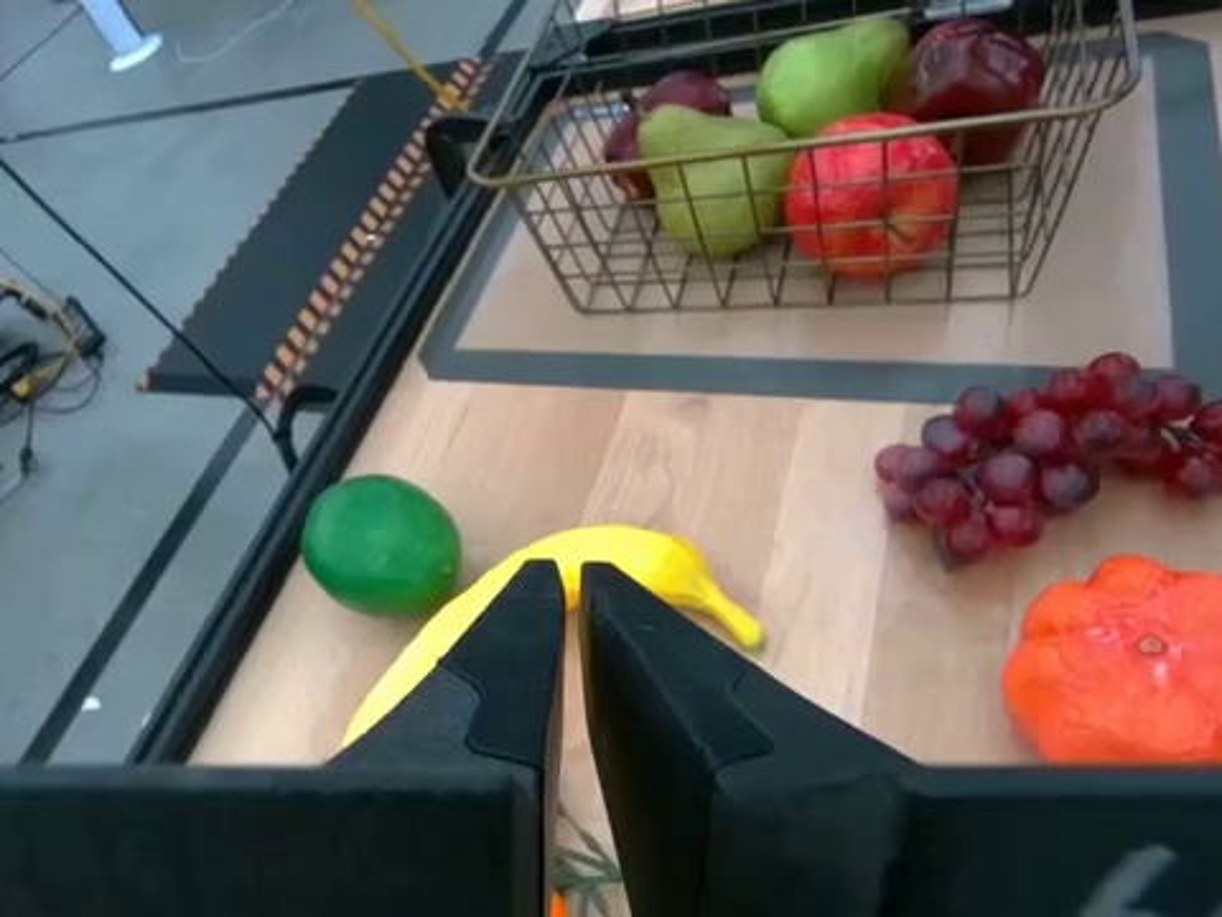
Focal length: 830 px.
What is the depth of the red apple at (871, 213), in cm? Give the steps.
Physical size ≈ 6.7 cm
Edges: (865, 144), (878, 276)
Size in pixels = √((878 - 865)² + (276 - 144)²) = 133 px
Distance = focal length × physical size / size in pixels = 830 × 6.7 / 133 = 41.8 cm
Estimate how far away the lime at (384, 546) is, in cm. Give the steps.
Physical size ≈ 7.3 cm
Edges: (304, 546), (459, 546)
Size in pixels = 459 - 304 = 155 px
Distance = focal length × physical size / size in pixels = 830 × 7.3 / 155 = 39.1 cm
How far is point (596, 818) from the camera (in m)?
0.33
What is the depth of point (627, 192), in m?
0.53
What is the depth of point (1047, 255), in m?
0.41
